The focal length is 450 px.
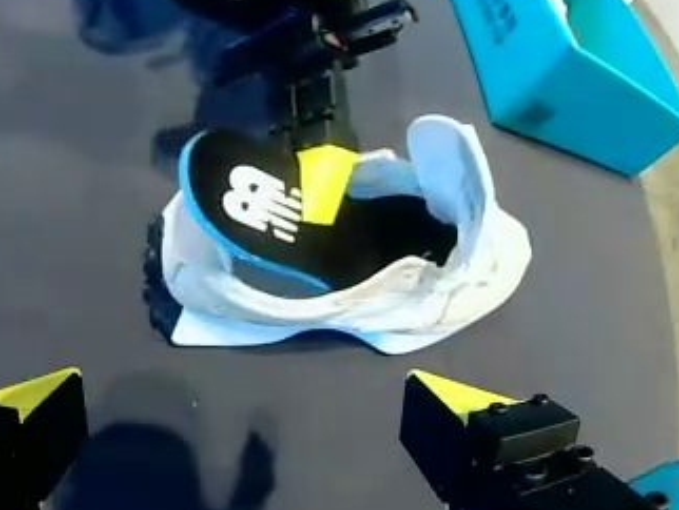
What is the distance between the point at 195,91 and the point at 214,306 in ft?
0.687

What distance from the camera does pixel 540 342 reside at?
38.8 centimetres

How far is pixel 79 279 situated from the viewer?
259 millimetres

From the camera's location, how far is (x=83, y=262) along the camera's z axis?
0.865 ft

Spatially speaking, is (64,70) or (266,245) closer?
(266,245)

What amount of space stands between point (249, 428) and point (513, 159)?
38.1 centimetres

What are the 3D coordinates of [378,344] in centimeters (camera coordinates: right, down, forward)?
(2.9, 6.3, 31.1)

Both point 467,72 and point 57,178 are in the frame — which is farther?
point 467,72

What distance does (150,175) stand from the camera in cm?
30.3

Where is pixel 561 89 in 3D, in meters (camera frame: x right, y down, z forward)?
(0.243, -0.163, 0.404)

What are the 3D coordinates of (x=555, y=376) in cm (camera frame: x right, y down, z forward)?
(21.2, 11.7, 38.2)

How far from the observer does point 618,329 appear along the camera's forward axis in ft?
1.451

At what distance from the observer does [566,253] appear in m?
0.442

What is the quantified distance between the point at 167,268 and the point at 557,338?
0.364 metres

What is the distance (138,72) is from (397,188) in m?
0.247

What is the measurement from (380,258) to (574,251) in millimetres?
321

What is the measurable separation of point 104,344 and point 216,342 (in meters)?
0.074

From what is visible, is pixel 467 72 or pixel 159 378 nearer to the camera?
pixel 159 378

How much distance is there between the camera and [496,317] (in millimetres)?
376

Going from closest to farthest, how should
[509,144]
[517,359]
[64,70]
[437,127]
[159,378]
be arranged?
[437,127], [159,378], [64,70], [517,359], [509,144]

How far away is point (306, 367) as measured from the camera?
0.984ft

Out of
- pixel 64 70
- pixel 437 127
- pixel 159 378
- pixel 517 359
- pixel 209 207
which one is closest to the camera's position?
pixel 209 207

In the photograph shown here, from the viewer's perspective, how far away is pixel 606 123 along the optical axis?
0.450 m
